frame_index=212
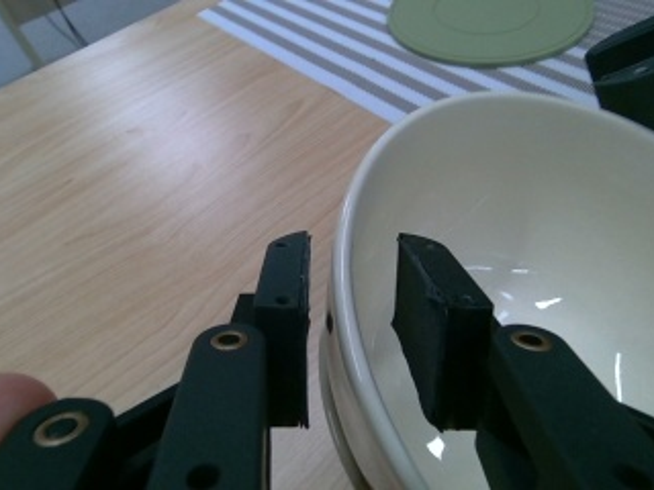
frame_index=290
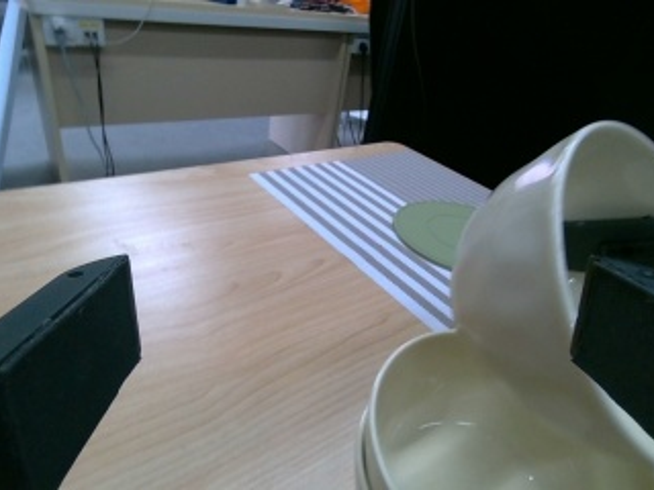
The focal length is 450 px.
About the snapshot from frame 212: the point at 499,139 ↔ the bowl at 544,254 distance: 5 cm
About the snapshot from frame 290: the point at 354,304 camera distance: 38 cm
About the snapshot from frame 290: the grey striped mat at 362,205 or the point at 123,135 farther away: The point at 123,135
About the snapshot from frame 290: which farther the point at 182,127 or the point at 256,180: The point at 182,127
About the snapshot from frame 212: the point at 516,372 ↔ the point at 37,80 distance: 49 cm
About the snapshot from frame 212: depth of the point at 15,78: 147 cm
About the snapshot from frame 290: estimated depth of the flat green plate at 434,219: 53 cm
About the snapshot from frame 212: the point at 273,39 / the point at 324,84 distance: 9 cm
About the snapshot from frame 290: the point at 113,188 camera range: 49 cm
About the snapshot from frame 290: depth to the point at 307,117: 224 cm
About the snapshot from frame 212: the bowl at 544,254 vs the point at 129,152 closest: The bowl at 544,254
